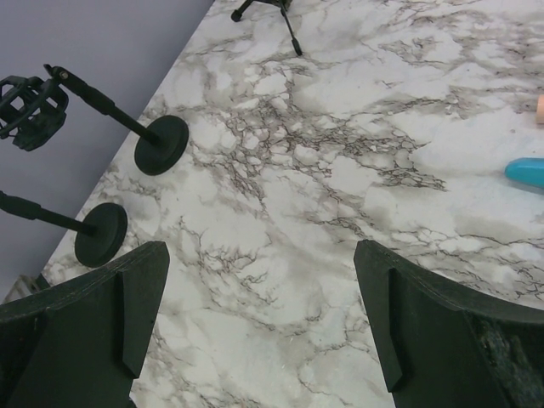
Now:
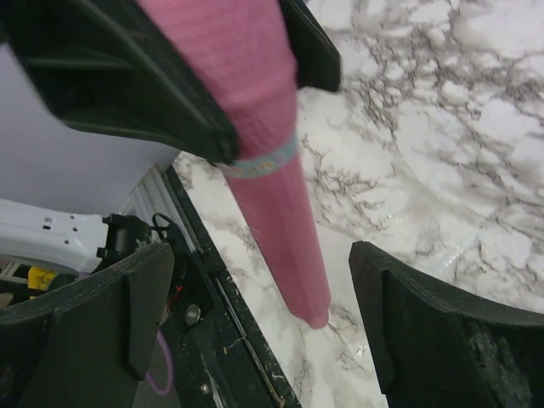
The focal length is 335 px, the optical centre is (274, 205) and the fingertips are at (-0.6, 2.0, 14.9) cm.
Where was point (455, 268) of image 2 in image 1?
[344, 327]
